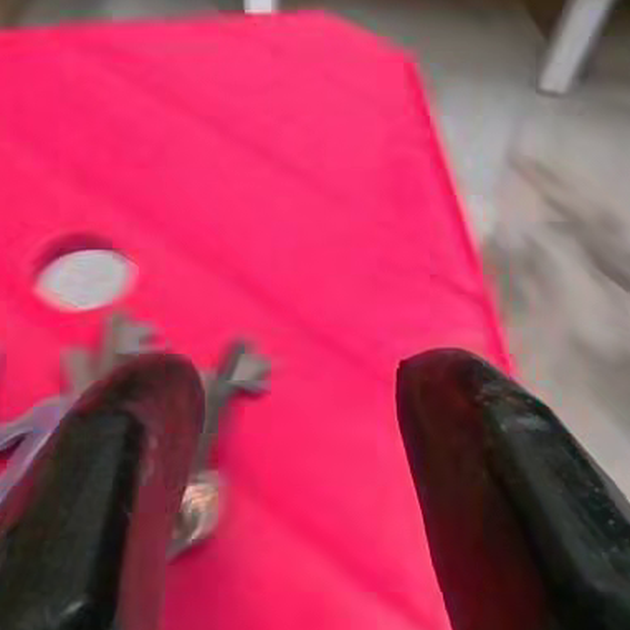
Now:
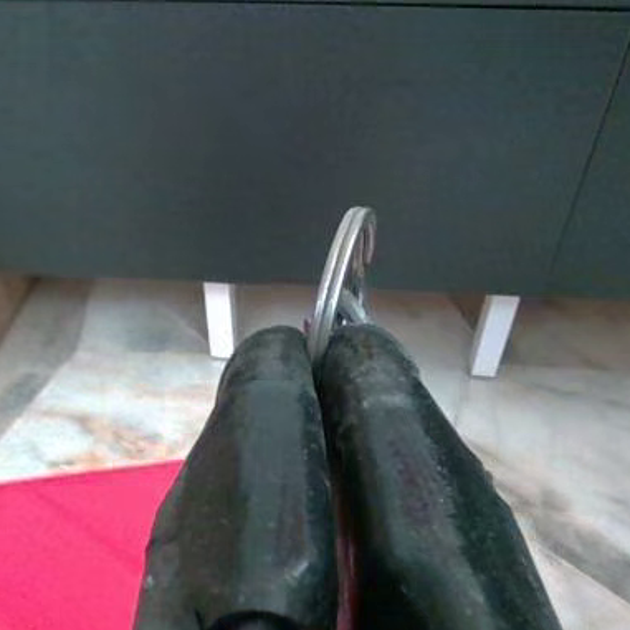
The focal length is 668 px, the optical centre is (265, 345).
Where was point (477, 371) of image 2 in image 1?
[545, 85]
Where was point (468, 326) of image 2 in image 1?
[540, 32]
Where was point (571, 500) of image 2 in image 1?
[629, 224]
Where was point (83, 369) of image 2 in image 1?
hidden
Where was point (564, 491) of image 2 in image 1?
[623, 216]
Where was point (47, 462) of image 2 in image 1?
hidden
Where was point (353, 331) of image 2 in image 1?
on the gripper
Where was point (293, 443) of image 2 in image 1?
on the gripper
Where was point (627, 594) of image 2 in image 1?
out of view
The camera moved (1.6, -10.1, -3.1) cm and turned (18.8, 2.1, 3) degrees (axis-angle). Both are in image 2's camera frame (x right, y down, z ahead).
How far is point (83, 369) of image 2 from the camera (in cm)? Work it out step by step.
In image 1: hidden, so can't triangulate
Depth by eye ~ 103.9 cm
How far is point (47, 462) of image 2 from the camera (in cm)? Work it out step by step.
In image 1: hidden, so can't triangulate
Depth by eye ~ 90.6 cm
